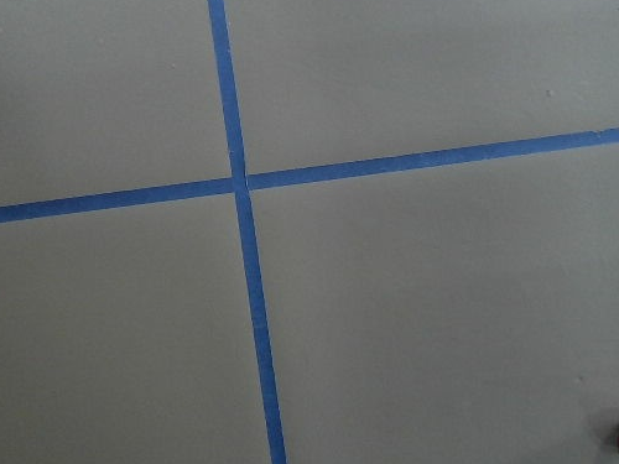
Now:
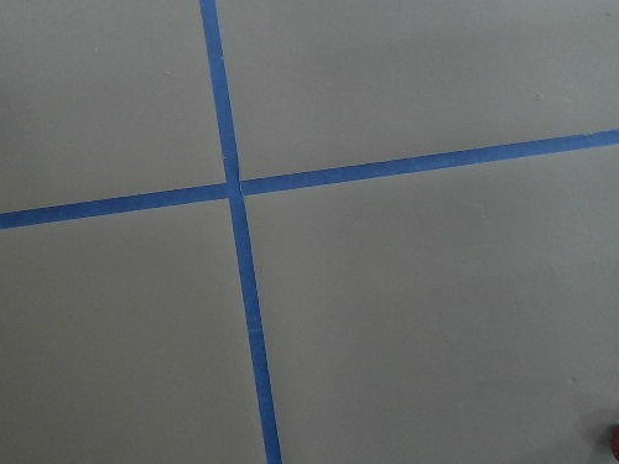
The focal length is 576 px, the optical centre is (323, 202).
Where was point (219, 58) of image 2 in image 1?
[226, 51]
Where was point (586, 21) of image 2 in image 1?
[597, 16]
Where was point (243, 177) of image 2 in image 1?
[249, 171]
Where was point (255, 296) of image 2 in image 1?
[260, 292]
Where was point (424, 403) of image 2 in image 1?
[430, 402]
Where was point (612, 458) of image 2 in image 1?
out of view
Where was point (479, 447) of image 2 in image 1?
[485, 446]
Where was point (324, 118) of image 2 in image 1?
[332, 112]
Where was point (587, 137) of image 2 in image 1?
[597, 134]
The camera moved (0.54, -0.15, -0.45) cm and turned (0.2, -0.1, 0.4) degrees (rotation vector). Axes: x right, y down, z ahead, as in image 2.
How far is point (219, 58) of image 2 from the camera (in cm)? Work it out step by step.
Match in image 1: (226, 51)
Lens distortion: small
Without the rotation = (226, 51) rotated by (-0.2, 0.1, -0.4) degrees = (226, 54)
Disparity in x = 226 − 219 = 7 px, too small to triangulate
Estimated depth ≈ 37.1 cm
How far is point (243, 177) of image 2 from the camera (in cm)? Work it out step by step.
Match in image 1: (249, 171)
Lens distortion: small
Without the rotation = (249, 171) rotated by (-0.2, 0.1, -0.4) degrees = (250, 174)
Disparity in x = 250 − 243 = 7 px, too small to triangulate
Estimated depth ≈ 37.4 cm
